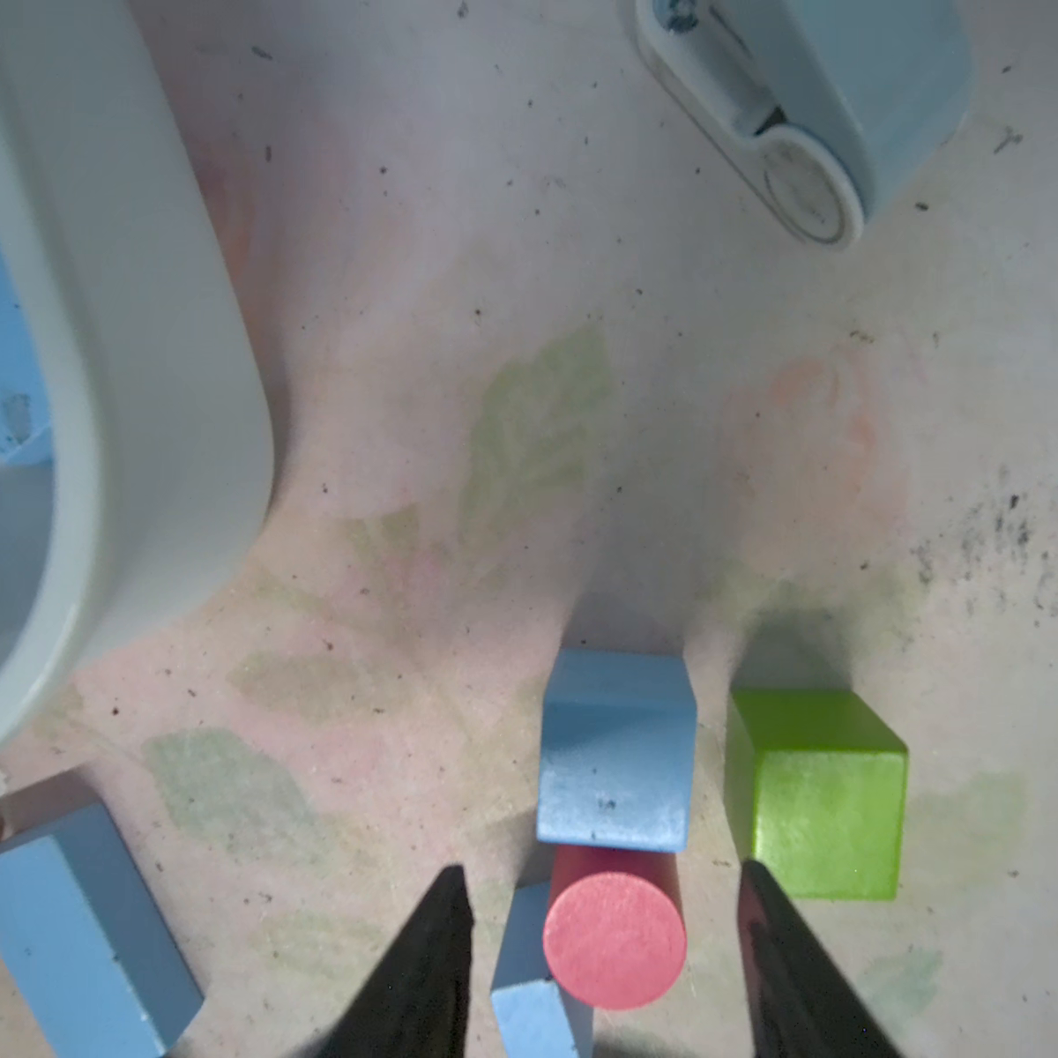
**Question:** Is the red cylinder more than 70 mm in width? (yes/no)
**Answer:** no

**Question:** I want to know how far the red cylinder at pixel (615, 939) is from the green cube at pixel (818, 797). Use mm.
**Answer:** 49 mm

